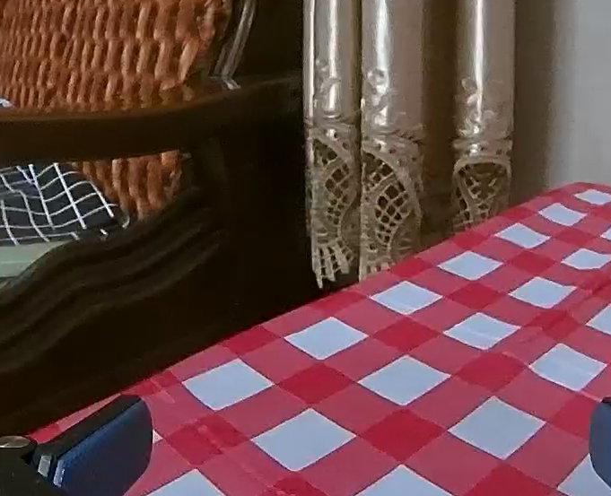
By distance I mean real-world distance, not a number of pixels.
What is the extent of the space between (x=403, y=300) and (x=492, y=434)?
0.128 m

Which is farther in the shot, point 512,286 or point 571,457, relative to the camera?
point 512,286

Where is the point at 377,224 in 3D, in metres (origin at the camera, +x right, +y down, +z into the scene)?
(0.068, -0.022, 0.637)

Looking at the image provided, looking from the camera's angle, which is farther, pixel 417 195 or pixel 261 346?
pixel 417 195

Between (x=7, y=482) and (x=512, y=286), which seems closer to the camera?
(x=7, y=482)

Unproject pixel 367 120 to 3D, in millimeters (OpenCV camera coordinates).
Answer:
(56, -117, 610)

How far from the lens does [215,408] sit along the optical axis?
300mm

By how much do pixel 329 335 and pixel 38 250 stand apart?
48.0 cm

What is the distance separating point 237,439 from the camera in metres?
0.279

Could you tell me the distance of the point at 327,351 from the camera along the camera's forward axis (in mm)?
342

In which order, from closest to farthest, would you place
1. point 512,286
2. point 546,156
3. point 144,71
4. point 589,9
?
point 512,286 < point 589,9 < point 546,156 < point 144,71

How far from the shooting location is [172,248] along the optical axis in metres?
0.746

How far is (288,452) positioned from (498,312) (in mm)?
159

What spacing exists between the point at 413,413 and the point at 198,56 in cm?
56.4

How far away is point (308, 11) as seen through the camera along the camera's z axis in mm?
654

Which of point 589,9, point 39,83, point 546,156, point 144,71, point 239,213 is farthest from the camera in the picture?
point 39,83

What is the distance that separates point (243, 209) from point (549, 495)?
0.556 m

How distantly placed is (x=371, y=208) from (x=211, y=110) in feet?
0.618

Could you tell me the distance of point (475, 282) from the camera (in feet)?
1.323

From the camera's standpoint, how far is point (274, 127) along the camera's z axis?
0.747m

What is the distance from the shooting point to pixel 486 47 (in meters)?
0.586

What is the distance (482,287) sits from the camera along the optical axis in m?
0.396

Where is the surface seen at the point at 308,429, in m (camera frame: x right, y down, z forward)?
(0.000, 0.078, 0.284)
